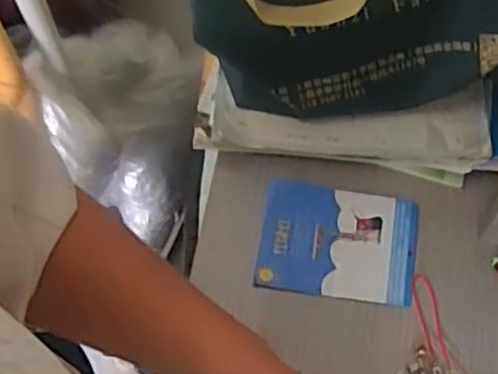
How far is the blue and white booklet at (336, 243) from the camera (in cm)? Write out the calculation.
Endpoints: (259, 232), (416, 254)
True size: about 14.2 cm
Apparent size = sqrt((416 - 259)^2 + (254 - 232)^2) = 159 px
Focal length: about 680 px
Distance = focal length * true size / apparent size = 680 * 14.2 / 159 = 60.7 cm
